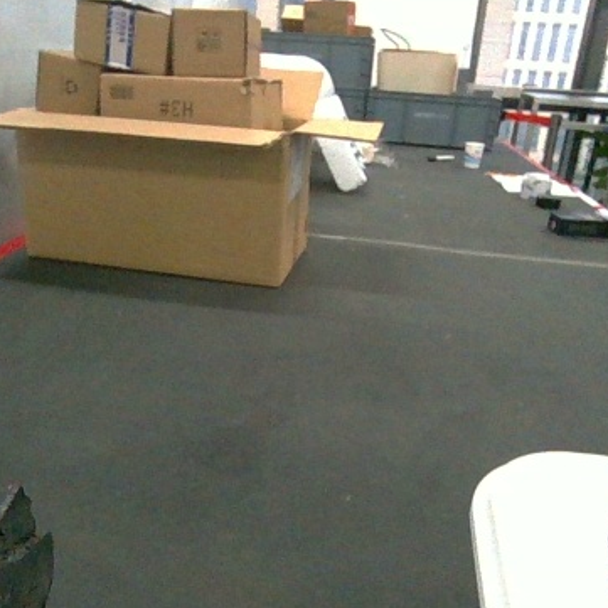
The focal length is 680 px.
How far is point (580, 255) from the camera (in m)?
1.44
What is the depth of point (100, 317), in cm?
98.8
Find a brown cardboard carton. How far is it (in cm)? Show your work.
Position in the image: (214, 41)
Opposite edges: (172, 42), (260, 42)
Size in the image = 260 - 172 = 88 px
True size ~ 14.2 cm
Distance = focal length * true size / size in the image = 680 * 14.2 / 88 = 109.7 cm
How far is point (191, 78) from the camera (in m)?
1.08
